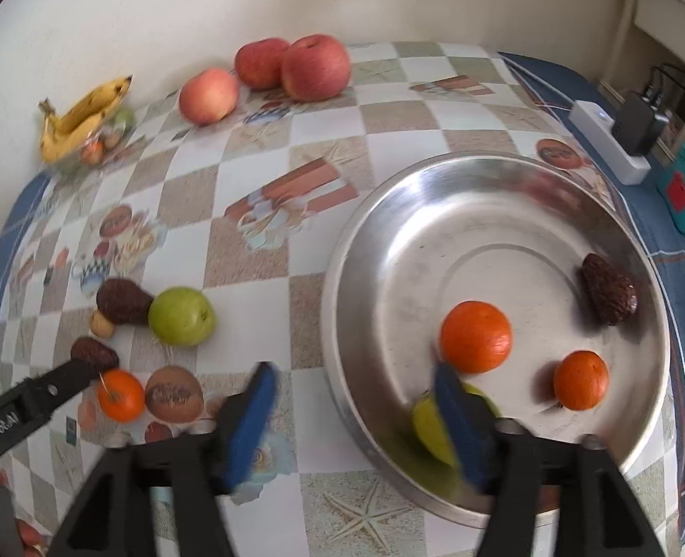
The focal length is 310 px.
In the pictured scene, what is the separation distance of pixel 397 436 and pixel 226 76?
14.61 inches

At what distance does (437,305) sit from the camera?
0.178m

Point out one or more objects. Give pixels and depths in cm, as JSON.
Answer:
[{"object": "steel plate", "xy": [453, 187], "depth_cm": 19.5}, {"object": "apples", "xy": [315, 67], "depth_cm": 24.6}, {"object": "yellow-green fruit", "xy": [428, 422], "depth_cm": 12.3}]

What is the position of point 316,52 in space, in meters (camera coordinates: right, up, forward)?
(-0.028, 0.225, 0.240)

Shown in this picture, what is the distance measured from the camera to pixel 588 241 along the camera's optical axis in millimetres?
173

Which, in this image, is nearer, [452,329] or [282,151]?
[452,329]

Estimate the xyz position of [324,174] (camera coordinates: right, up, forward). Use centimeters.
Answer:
(-1.4, 8.2, 22.9)

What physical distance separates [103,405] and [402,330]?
205 millimetres

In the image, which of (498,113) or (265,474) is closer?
(265,474)

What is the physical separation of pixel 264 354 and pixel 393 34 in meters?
0.459

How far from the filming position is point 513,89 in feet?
0.927

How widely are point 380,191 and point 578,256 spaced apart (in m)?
0.157

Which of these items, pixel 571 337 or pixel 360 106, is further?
pixel 360 106

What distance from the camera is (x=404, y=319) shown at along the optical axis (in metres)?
0.176

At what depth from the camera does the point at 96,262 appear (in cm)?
23.5

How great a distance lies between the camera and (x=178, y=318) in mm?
161

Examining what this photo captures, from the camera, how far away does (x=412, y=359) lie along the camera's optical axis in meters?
0.165

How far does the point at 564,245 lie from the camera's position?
18.2cm
